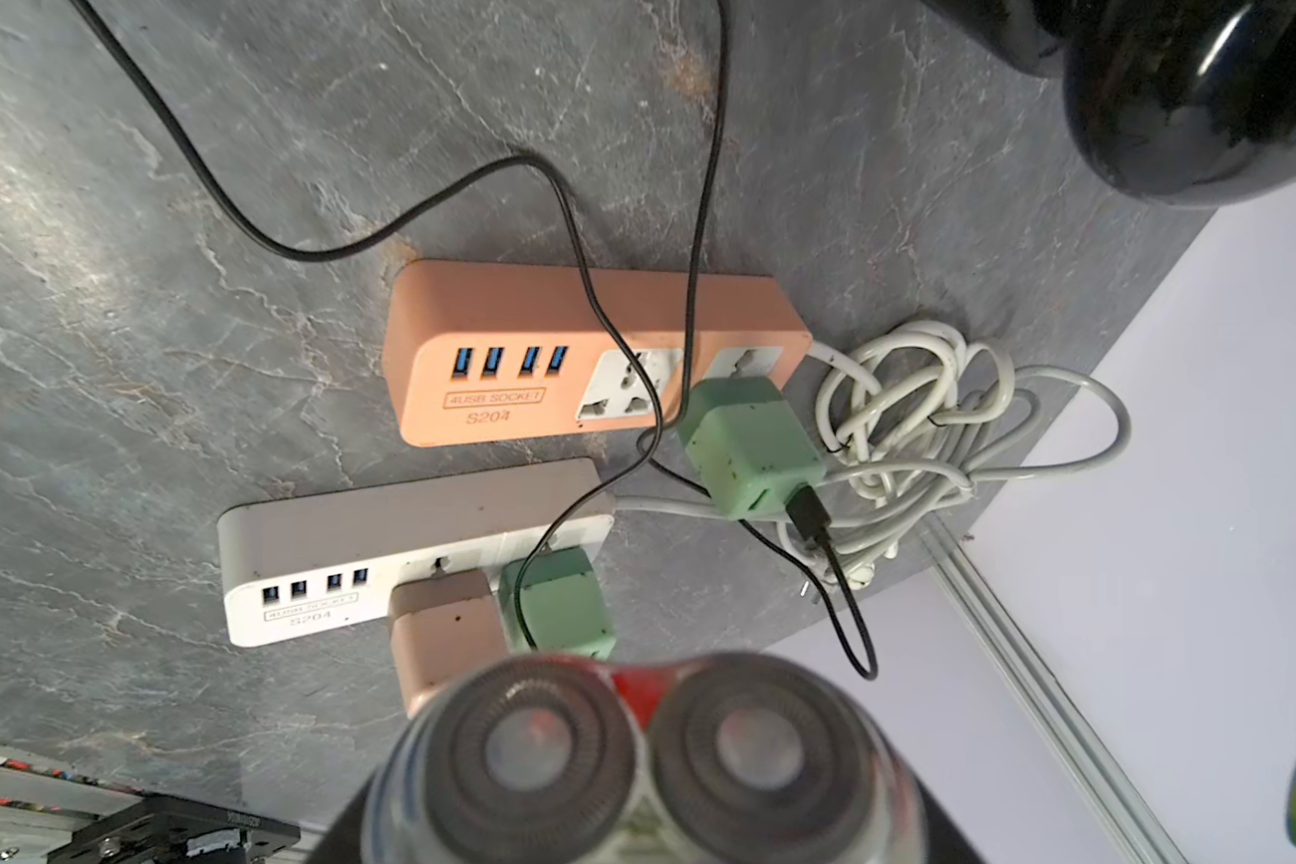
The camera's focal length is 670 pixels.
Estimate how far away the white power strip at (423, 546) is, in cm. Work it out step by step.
True size ≈ 12.2 cm
Edge pixels: (223, 580), (547, 526)
Size in pixels = sqrt((547 - 223)^2 + (580 - 526)^2) = 328 px
Depth = focal length * true size / size in pixels = 670 * 12.2 / 328 = 24.9 cm
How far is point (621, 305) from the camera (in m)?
0.23
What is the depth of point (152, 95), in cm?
12.9
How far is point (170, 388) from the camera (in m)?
0.20
